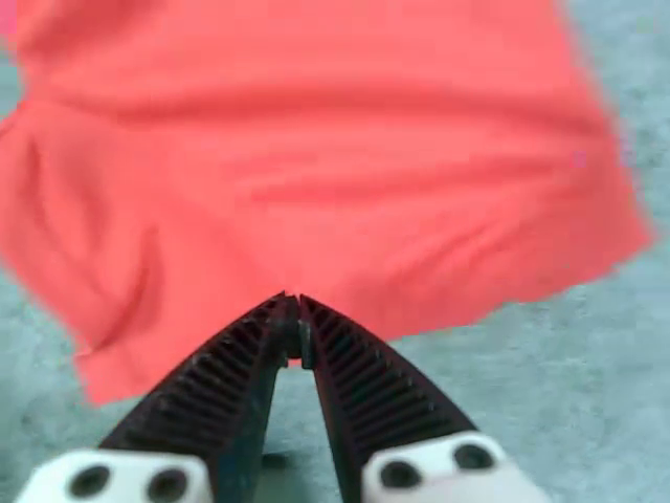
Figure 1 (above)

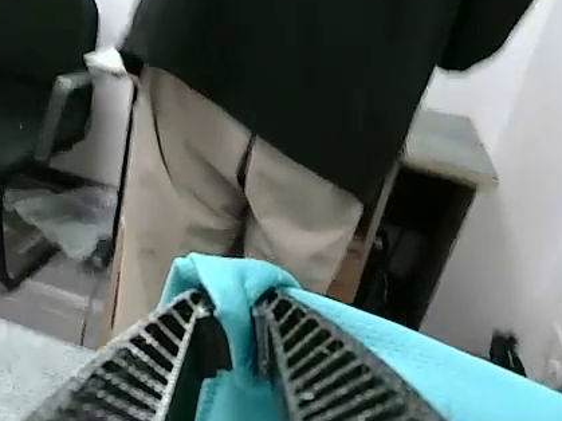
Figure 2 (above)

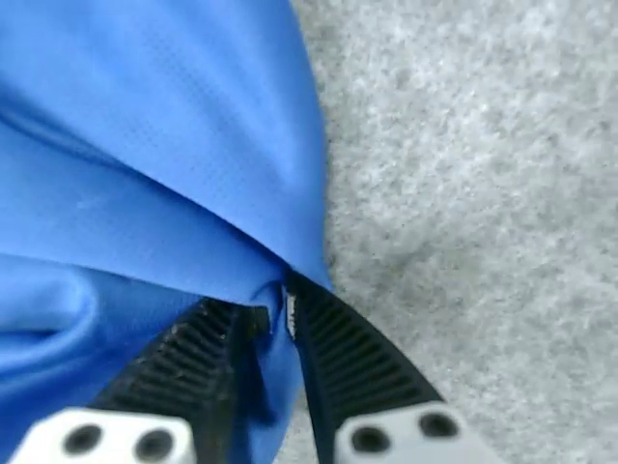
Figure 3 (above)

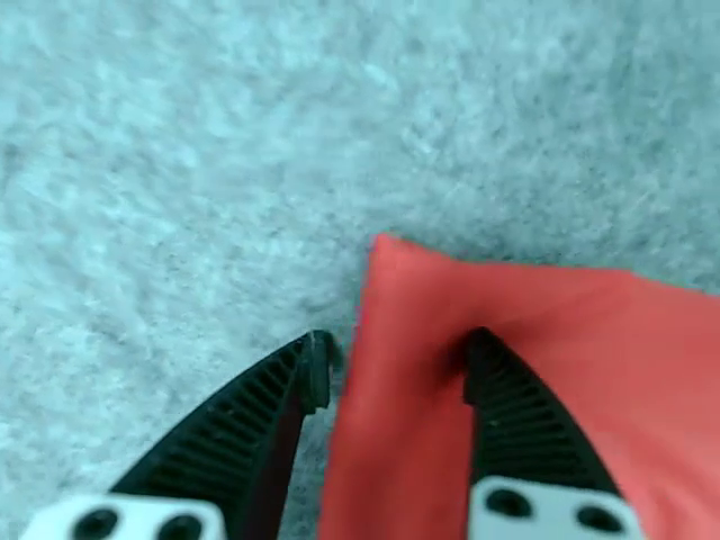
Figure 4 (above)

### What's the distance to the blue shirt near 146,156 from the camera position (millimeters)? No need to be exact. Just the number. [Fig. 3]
104

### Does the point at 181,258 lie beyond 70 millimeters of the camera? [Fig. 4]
Yes

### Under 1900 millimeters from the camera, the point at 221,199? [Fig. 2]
Yes

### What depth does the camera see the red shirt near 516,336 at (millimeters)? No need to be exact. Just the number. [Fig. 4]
126

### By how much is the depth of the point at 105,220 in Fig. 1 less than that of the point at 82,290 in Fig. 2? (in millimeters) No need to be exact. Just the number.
1531

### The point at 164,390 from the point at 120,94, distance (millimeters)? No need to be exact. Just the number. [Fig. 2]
2025

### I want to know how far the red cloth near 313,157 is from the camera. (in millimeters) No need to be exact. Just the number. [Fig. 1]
170

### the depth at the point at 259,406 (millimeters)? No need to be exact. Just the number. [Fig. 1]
100

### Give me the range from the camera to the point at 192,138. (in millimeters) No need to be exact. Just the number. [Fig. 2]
726

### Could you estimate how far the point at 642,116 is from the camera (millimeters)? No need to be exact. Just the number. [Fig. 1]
174

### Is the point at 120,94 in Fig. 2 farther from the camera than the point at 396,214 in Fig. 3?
Yes

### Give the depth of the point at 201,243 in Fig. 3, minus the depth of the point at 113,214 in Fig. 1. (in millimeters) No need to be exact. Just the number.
-61

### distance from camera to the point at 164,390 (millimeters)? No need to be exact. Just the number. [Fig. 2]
95

